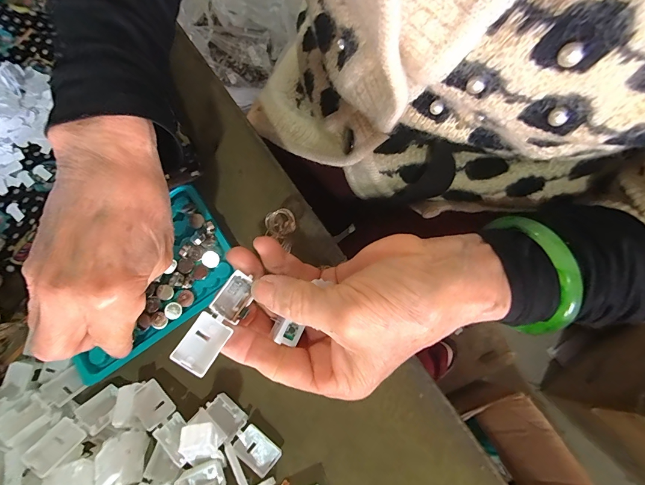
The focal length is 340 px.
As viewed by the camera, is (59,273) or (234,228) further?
(234,228)

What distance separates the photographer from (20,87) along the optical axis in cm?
28.8

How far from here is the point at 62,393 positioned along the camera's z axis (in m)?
0.224

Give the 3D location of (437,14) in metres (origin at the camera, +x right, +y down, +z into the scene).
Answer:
(0.047, -0.093, 0.140)

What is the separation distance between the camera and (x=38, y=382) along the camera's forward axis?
0.238 meters

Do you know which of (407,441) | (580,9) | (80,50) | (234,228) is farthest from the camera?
(234,228)

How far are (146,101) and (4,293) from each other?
192mm

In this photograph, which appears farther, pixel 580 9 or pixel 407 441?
pixel 407 441

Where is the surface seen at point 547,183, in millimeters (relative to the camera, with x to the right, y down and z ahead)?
(178, -47, 273)

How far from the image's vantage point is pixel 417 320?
0.159 meters

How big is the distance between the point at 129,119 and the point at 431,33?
0.505 ft

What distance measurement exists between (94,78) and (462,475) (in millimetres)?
315

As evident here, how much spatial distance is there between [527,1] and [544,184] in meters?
0.181

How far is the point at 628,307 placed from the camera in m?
0.204

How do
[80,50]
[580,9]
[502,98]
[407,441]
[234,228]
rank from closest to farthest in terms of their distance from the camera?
[580,9]
[502,98]
[80,50]
[407,441]
[234,228]

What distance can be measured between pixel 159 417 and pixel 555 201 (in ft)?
1.105

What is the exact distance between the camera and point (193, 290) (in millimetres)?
239

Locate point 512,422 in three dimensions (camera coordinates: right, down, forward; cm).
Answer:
(34.2, 32.5, 62.1)

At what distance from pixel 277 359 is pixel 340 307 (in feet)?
0.171

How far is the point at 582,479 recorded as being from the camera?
0.559 m

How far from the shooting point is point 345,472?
218 millimetres

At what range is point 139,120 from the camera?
182 millimetres
